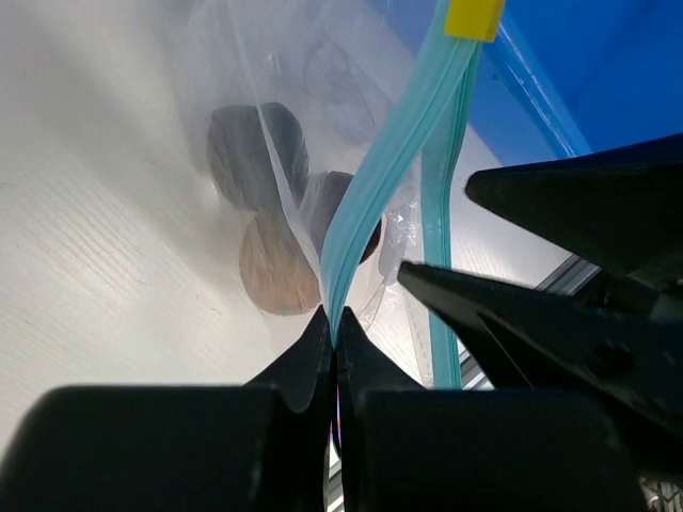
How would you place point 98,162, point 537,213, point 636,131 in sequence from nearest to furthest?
point 537,213 < point 98,162 < point 636,131

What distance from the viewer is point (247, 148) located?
26.4 centimetres

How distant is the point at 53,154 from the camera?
0.734 ft

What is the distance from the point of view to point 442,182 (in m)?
0.159

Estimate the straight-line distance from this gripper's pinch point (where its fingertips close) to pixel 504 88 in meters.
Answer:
0.135

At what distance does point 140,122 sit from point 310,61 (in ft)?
0.358

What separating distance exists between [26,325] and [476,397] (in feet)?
0.974

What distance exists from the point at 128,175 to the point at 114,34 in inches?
2.91

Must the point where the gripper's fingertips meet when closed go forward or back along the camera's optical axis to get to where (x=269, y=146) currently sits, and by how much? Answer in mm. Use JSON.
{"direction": "forward", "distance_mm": 115}

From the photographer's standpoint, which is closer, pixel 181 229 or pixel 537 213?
pixel 537 213

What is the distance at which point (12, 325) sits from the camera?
0.246 meters

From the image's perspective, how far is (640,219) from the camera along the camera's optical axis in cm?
12.5

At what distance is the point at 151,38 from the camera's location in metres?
0.223

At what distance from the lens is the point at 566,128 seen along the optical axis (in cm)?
20.2

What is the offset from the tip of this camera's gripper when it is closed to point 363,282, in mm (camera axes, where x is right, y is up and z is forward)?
(18, 1, 185)

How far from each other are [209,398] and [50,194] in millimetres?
254

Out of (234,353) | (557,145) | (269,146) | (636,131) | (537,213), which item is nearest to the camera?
(537,213)

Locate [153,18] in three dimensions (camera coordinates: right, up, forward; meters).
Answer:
(-0.102, 0.129, 0.220)

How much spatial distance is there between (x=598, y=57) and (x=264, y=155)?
30.2cm

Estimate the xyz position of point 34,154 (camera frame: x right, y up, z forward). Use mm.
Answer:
(-165, 57, 220)

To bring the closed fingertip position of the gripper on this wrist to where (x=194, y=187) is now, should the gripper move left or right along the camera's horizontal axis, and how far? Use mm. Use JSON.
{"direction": "left", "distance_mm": 91}

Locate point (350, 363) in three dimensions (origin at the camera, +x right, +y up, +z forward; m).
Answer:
(0.002, -0.022, 0.091)

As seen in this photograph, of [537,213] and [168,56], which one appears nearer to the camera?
[537,213]

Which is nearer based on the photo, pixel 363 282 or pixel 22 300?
pixel 22 300

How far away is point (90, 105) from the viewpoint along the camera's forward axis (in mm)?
223

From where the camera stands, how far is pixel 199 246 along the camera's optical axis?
0.901 feet

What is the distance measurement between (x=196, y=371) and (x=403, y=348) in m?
0.185
